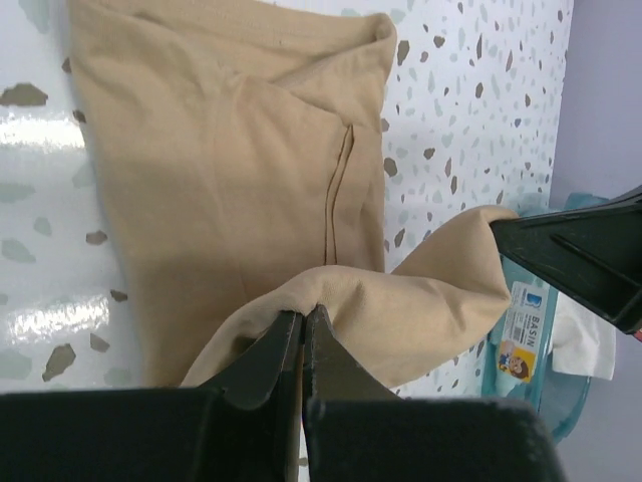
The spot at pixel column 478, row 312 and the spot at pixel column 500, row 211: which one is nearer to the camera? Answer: The nearer one is the spot at pixel column 478, row 312.
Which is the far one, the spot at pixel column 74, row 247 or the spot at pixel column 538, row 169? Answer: The spot at pixel column 538, row 169 is the more distant one.
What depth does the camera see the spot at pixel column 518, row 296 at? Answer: That's 0.508m.
